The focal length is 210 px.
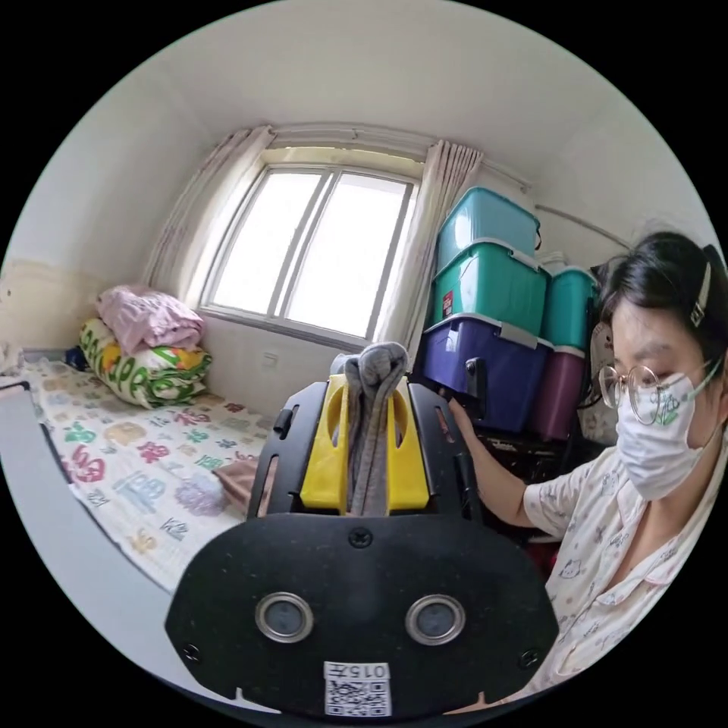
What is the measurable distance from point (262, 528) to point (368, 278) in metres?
1.728

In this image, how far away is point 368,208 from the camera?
1568 mm

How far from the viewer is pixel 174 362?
1.009 meters

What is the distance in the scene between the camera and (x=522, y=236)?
0.666m

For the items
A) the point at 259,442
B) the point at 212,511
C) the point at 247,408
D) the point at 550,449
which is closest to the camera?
the point at 212,511

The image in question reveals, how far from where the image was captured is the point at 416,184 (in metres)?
1.503

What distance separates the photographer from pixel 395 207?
1566 mm

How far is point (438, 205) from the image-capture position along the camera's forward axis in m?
1.180

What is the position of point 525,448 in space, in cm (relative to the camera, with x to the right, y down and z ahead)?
(57.5, 27.8, 61.0)

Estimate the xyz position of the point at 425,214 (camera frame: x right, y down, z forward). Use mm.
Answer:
(402, -1067, 1188)

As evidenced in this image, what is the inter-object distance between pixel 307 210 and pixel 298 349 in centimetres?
130.9

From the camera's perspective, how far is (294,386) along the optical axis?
1.400m

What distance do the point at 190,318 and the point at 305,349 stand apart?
0.855 metres

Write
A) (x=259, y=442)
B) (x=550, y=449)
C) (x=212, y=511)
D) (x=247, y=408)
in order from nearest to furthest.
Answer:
(x=212, y=511), (x=550, y=449), (x=259, y=442), (x=247, y=408)

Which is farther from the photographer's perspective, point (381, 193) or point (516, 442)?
point (381, 193)

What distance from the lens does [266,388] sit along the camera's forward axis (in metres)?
1.403

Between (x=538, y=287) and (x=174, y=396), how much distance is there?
2039 mm

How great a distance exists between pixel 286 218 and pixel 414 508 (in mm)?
2228

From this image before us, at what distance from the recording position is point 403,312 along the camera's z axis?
1249mm

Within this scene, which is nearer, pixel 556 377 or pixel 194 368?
pixel 556 377

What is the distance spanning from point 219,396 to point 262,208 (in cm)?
180.9

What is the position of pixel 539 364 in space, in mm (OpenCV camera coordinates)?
(660, -26, 652)
